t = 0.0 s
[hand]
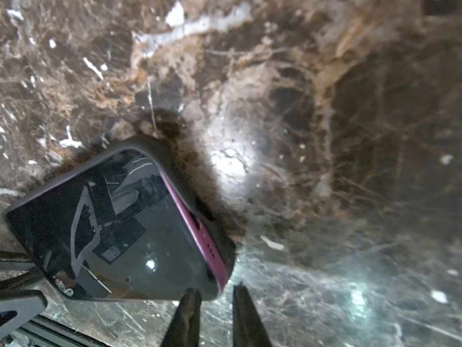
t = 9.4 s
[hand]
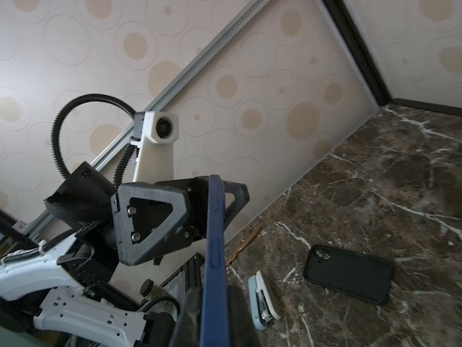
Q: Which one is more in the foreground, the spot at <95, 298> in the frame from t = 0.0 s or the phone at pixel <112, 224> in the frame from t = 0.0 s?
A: The phone at pixel <112, 224> in the frame from t = 0.0 s
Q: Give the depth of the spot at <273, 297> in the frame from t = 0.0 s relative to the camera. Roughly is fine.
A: 5 inches
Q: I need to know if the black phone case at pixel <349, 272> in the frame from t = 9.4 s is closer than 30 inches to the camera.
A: Yes
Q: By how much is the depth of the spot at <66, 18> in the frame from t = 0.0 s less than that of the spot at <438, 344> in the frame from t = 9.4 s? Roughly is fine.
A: 10 inches
